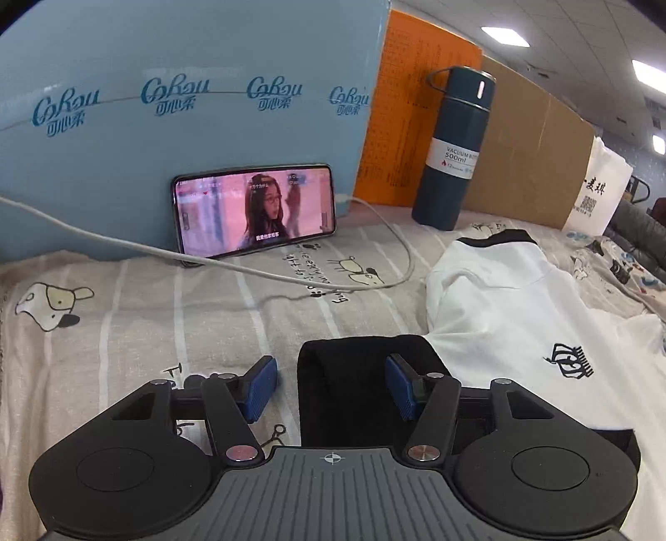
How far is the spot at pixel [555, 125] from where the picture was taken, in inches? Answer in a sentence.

The distance between the lens and the spot at pixel [555, 125] is 17.3 inches.

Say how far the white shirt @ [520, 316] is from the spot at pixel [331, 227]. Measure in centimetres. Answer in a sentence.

A straight line from the white shirt @ [520, 316] to the spot at pixel [331, 227] would be 20.0 centimetres long.

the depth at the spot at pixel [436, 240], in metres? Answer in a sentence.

The camera is separated from the spot at pixel [436, 240] by 0.354 metres.

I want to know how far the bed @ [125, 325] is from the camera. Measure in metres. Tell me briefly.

The camera is separated from the bed @ [125, 325] by 0.153 metres.

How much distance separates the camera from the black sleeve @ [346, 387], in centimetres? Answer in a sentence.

From the viewpoint of this photo, the black sleeve @ [346, 387] is 13.2 centimetres away.

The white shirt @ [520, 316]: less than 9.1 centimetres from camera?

No.

